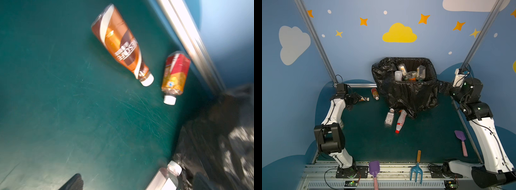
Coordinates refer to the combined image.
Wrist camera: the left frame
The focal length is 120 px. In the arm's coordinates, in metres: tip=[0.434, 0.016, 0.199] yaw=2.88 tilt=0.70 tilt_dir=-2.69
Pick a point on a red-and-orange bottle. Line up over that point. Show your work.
Red-and-orange bottle: pixel (175, 76)
Spot straight below the gripper: (88, 131)
Gap right in the image ≈ 0.209 m
Gap up in the image ≈ 0.122 m
Image right, in the arm's axes = (cos(yaw), sin(yaw)) = (cos(2.88), sin(2.88)) = (-0.966, 0.259)
Image up, in the arm's axes = (-sin(yaw), cos(yaw)) = (-0.259, -0.966)
Move = gap right × image right + gap up × image up = 0.209 × (-0.966, 0.259) + 0.122 × (-0.259, -0.966) = (-0.233, -0.064) m
Target = tip + move = (0.434, 0.016) + (-0.233, -0.064) = (0.201, -0.048) m
Length of the move = √((-0.233)² + (-0.064)²) = 0.242 m
Lined up before moving (within 0.02 m)? 0.242 ≥ 0.02, so no
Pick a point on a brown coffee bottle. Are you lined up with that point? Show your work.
Brown coffee bottle: pixel (120, 47)
Spot straight below the gripper: (88, 131)
Gap right in the image ≈ 0.049 m
Gap up in the image ≈ 0.156 m
Image right, in the arm's axes = (cos(yaw), sin(yaw)) = (cos(2.88), sin(2.88)) = (-0.966, 0.259)
Image up, in the arm's axes = (-sin(yaw), cos(yaw)) = (-0.259, -0.966)
Move = gap right × image right + gap up × image up = 0.049 × (-0.966, 0.259) + 0.156 × (-0.259, -0.966) = (-0.088, -0.138) m
Target = tip + move = (0.434, 0.016) + (-0.088, -0.138) = (0.346, -0.122) m
Length of the move = √((-0.088)² + (-0.138)²) = 0.164 m
Lined up (within 0.02 m)? 0.164 ≥ 0.02, so no
